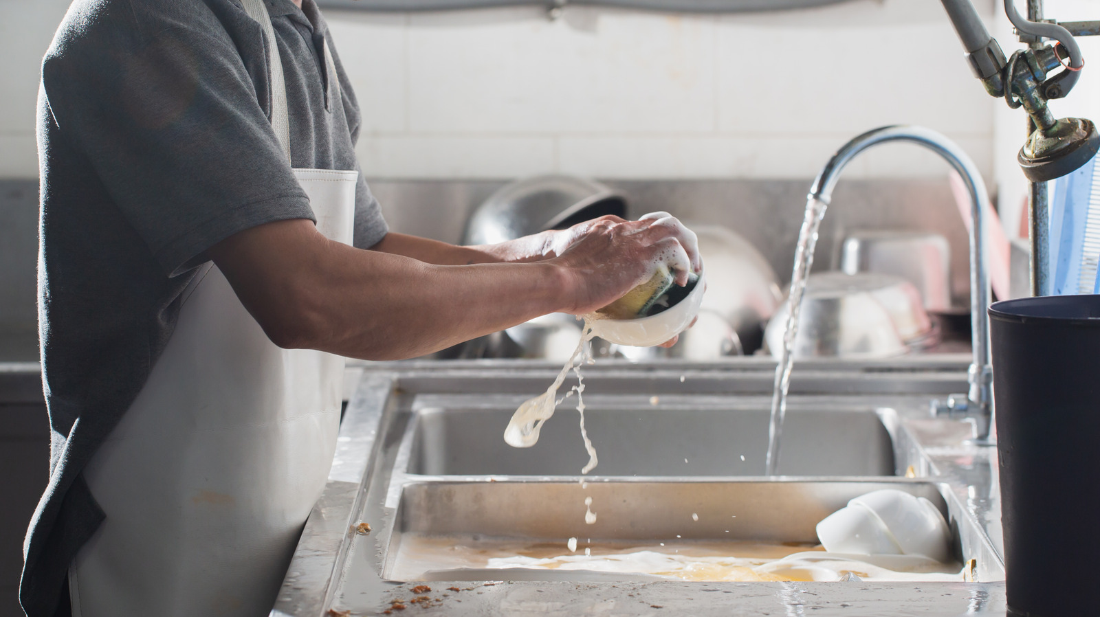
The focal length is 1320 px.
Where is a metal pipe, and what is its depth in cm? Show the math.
Position in the image: (979, 271)
Endpoints: (896, 128), (990, 444)
Apparent size = sqrt((990 - 896)**2 + (444 - 128)**2) = 330 px
Physical size ~ 33.7 cm
Depth = focal length * physical size / apparent size = 1320 * 33.7 / 330 = 134.8 cm
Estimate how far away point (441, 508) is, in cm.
126.9
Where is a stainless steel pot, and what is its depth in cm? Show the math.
Position in the image: (855, 318)
Endpoints: (769, 325), (927, 316)
Apparent size = sqrt((927 - 769)**2 + (325 - 316)**2) = 158 px
Physical size ~ 21.0 cm
Depth = focal length * physical size / apparent size = 1320 * 21.0 / 158 = 175.4 cm
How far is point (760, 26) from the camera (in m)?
2.165
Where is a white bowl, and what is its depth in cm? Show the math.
Position in the image: (887, 527)
Endpoints: (817, 523), (949, 529)
Apparent size = sqrt((949 - 817)**2 + (529 - 523)**2) = 132 px
Physical size ~ 11.9 cm
Depth = focal length * physical size / apparent size = 1320 * 11.9 / 132 = 119.0 cm
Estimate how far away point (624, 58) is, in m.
2.188
